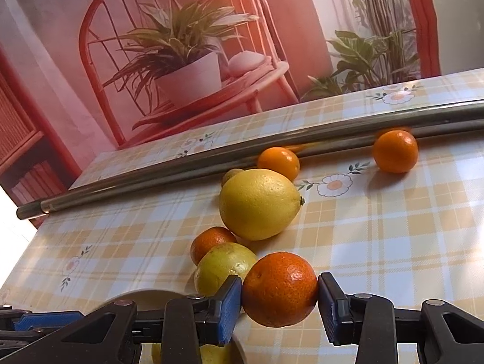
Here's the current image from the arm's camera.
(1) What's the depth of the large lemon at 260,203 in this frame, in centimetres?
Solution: 23.5 cm
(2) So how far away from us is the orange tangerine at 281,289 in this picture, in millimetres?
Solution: 127 mm
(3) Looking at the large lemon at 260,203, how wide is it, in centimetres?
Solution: 5.7 cm
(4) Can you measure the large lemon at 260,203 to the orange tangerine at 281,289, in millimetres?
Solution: 114 mm
